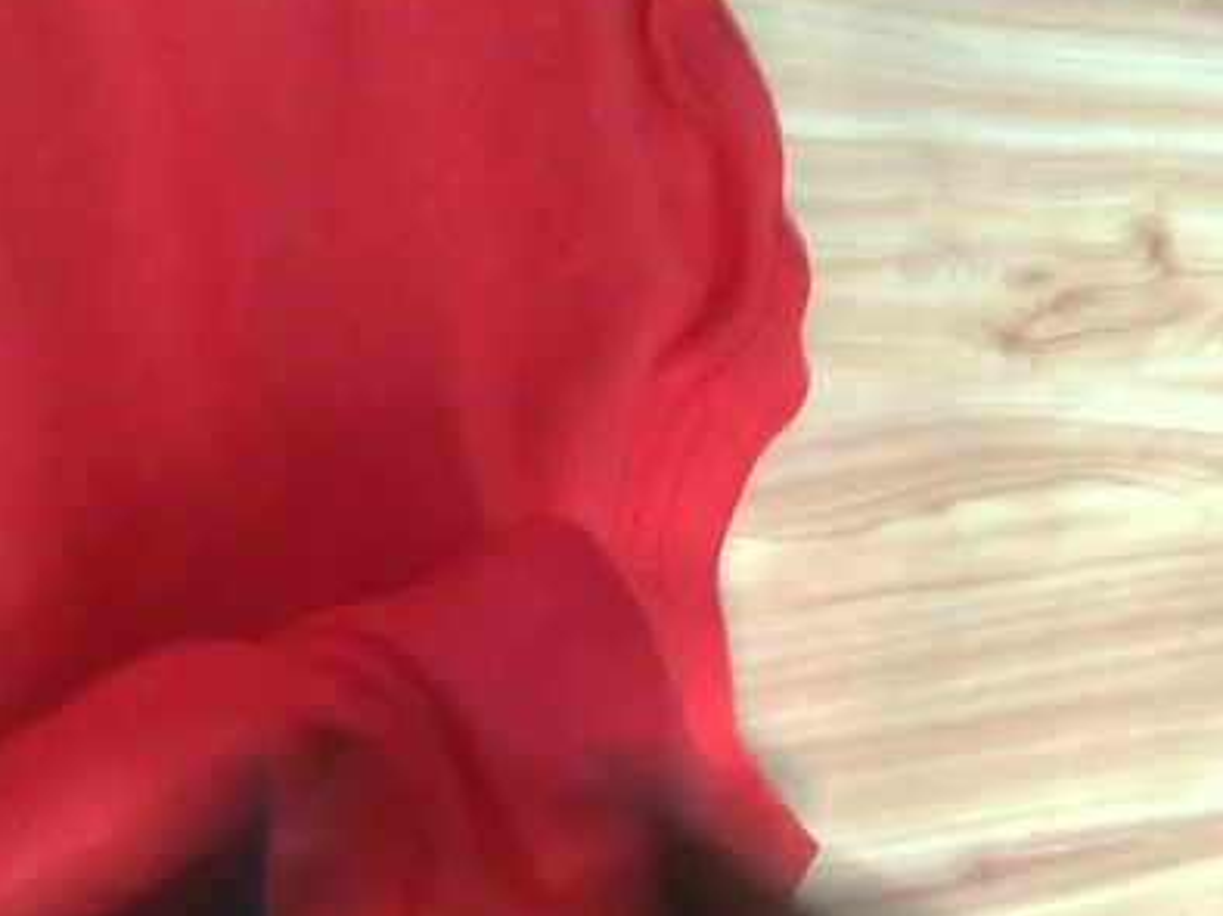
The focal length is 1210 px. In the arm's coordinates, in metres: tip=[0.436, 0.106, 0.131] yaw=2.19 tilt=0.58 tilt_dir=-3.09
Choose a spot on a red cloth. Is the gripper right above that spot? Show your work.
Red cloth: pixel (128, 340)
Going straight down, the gripper lands at: (292, 518)
Offset right in the picture ≈ -0.029 m
Offset up in the picture ≈ 0.038 m
Picture right, in the arm's axes = (cos(yaw), sin(yaw)) = (cos(2.19), sin(2.19)) = (-0.580, 0.814)
Picture up, in the arm's axes = (-sin(yaw), cos(yaw)) = (-0.814, -0.580)
Move = offset right × picture right + offset up × picture up = -0.029 × (-0.580, 0.814) + 0.038 × (-0.814, -0.580) = (-0.014, -0.046) m
New position = tip + move = (0.436, 0.106) + (-0.014, -0.046) = (0.422, 0.060) m
Length of the move = √((-0.014)² + (-0.046)²) = 0.048 m
Lined up (within 0.02 m)? 0.048 ≥ 0.02, so no
